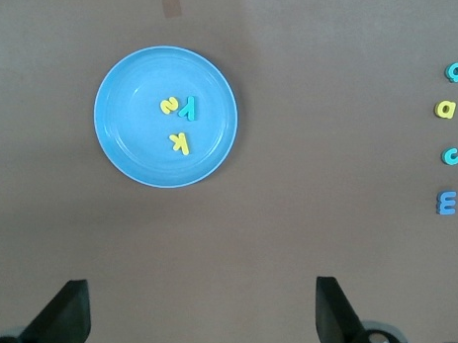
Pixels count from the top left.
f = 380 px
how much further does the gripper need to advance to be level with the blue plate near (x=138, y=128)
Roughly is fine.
About 39 centimetres
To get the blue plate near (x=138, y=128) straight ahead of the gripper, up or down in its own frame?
Up
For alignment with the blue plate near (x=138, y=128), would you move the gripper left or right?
Left
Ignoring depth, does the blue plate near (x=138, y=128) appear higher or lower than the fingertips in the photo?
Higher
